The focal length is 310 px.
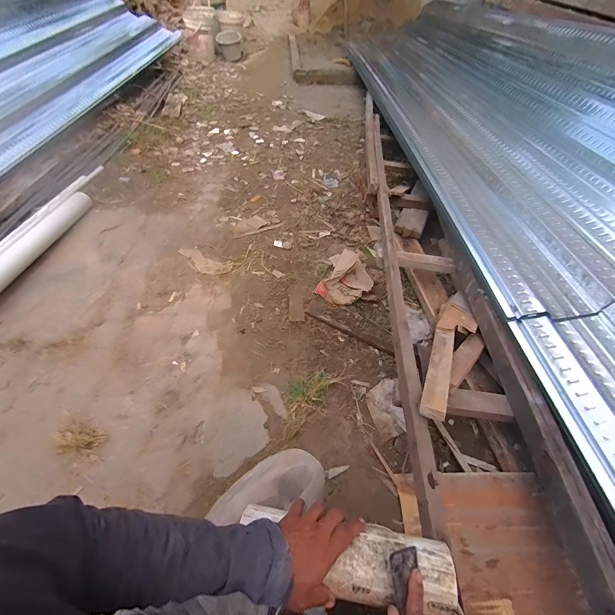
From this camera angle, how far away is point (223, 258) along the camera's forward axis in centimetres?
145.2

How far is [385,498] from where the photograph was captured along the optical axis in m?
0.88

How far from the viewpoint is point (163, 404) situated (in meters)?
0.99

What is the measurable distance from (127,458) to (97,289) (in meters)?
0.72

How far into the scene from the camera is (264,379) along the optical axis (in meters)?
1.07

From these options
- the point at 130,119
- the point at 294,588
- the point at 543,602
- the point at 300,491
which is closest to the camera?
the point at 294,588

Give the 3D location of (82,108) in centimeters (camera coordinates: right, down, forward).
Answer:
(-153.0, -135.6, 214.1)

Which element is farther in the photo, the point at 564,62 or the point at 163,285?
the point at 564,62

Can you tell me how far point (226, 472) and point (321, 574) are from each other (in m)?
0.57

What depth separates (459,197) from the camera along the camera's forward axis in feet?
4.31

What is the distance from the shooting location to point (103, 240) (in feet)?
4.75

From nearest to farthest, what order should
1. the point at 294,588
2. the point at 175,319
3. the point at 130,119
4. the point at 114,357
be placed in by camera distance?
the point at 294,588 < the point at 114,357 < the point at 175,319 < the point at 130,119

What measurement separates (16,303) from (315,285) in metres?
1.17

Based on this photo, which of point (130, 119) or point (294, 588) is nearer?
point (294, 588)

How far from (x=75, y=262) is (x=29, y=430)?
718 millimetres

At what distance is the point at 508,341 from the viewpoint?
0.91 metres

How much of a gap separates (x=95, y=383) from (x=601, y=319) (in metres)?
1.55

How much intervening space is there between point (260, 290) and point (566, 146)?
142.1cm

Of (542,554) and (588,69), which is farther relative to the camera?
(588,69)

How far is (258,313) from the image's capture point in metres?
1.24

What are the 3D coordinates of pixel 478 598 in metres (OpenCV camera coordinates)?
(0.388, 0.660, 0.714)

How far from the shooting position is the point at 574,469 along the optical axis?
2.264ft

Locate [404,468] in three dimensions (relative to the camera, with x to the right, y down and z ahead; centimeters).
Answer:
(28.2, 46.6, 91.0)
